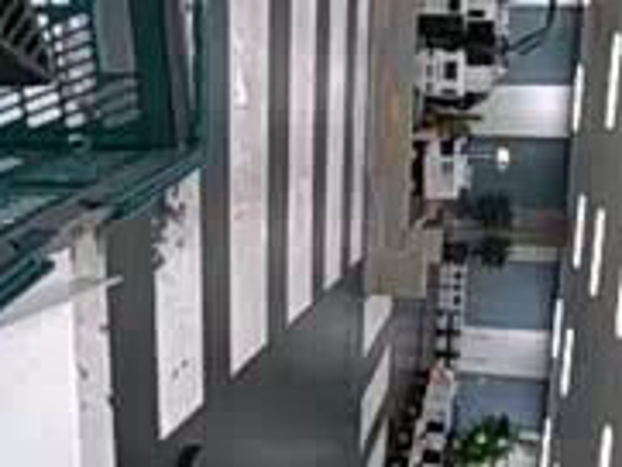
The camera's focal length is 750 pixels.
- Let me know the depth of pixel (331, 118). Round it.
- 5.0 metres
- Could you figure out which of pixel (431, 400) and pixel (201, 197) is farther away?
- pixel (431, 400)
- Let me know the depth of pixel (599, 108). Round it.
- 11.0 metres
- From where this photo was taken, how far away is pixel (335, 180)? Round it.
- 5.2 metres
- Does pixel (506, 307) or pixel (362, 163) sit farther from the camera?
- pixel (506, 307)
- Please give distance of pixel (362, 163) from pixel (431, 400). Round it.
- 5.8 metres
- Find the distance between pixel (599, 108) and pixel (201, 197). Round it.
- 9.6 metres
- Estimate how far pixel (335, 180) lies from pixel (506, 307) in the physical scene. Round it.
- 7.4 metres
